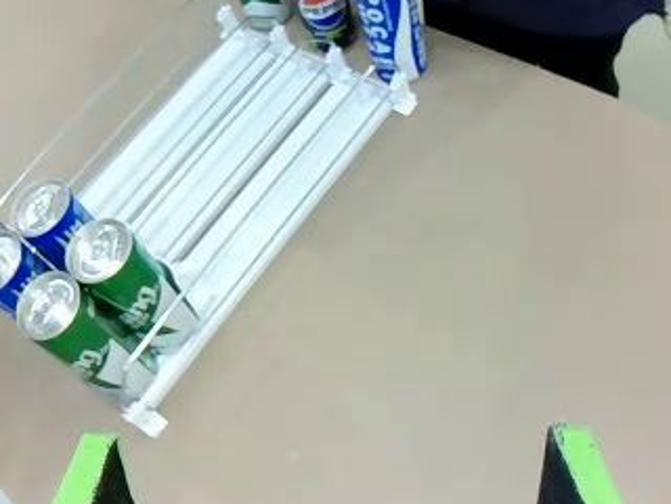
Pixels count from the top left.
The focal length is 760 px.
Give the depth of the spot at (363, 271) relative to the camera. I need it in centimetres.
About 62.1 cm from the camera.
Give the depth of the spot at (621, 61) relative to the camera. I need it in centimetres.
About 176.6 cm from the camera.
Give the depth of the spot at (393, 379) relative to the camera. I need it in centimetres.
About 57.2 cm from the camera.
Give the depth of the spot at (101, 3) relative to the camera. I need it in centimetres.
About 88.3 cm from the camera.
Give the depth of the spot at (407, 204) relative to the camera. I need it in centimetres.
About 64.2 cm from the camera.
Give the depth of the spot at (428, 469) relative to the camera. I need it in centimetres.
About 53.2 cm from the camera.
